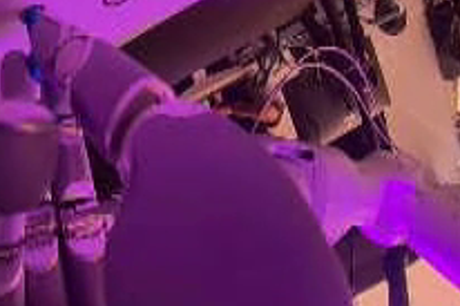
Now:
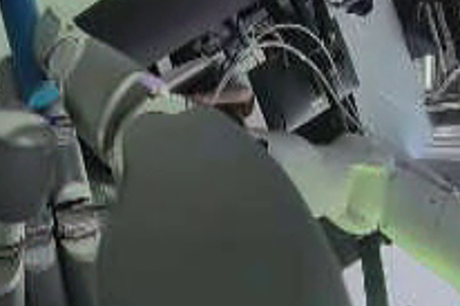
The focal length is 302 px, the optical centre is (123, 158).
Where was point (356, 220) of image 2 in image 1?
[382, 232]
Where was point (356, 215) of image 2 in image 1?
[383, 228]
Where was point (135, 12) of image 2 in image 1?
[195, 25]
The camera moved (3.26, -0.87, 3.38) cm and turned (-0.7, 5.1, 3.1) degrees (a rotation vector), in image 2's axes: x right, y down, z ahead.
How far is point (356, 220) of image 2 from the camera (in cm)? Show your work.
Same point in image 1: (382, 232)
Lens distortion: too large to triangulate
Depth by eye ≈ 37.7 cm
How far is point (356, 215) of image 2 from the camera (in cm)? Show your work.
Same point in image 1: (383, 228)
Lens distortion: too large to triangulate
Depth by eye ≈ 37.5 cm
